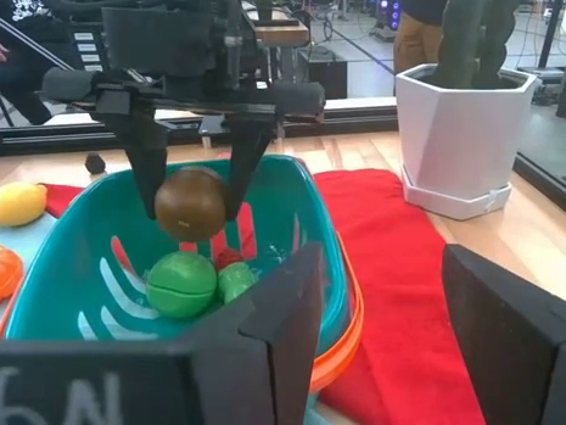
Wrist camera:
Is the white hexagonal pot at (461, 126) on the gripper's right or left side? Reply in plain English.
Right!
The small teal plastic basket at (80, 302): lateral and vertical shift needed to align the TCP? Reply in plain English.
Translate 0.175 meters left and 0.088 meters down.
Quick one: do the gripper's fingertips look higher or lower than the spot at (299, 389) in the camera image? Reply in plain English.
The gripper's fingertips are higher in the camera image.
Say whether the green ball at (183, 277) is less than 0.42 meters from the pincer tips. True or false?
True.
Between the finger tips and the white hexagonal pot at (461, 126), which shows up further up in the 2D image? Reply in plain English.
In the 2D image, the white hexagonal pot at (461, 126) appears further up.
